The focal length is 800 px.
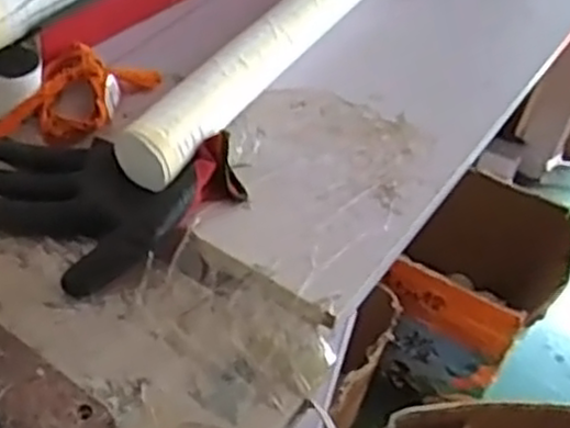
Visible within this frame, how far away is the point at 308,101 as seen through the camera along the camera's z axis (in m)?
0.706

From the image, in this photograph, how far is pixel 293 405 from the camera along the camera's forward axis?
50.8cm

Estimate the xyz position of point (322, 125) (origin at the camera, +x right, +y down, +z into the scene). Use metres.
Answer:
(0.030, -0.075, 0.682)

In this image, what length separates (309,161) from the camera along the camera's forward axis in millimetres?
642

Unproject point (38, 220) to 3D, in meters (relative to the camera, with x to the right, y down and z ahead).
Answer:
(-0.185, 0.005, 0.583)

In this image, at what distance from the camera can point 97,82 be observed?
653mm

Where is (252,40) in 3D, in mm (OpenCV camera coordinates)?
(-28, -147, 673)

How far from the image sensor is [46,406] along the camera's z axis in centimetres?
47.3

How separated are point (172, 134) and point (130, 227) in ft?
0.246

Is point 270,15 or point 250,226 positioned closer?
point 250,226

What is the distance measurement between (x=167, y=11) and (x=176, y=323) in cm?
38.7

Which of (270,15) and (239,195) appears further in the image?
(270,15)

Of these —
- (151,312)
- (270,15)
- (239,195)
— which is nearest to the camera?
(151,312)

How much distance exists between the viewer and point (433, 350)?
124.9cm

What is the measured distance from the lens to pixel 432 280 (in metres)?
1.183

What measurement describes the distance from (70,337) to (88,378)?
33mm

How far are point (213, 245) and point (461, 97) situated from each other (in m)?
0.376

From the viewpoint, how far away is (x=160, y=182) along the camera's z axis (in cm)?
57.8

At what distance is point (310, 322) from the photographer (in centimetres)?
54.1

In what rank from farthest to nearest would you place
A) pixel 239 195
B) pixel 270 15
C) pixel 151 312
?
1. pixel 270 15
2. pixel 239 195
3. pixel 151 312

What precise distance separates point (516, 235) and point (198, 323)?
32.79 inches

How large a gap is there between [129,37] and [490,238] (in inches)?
29.76
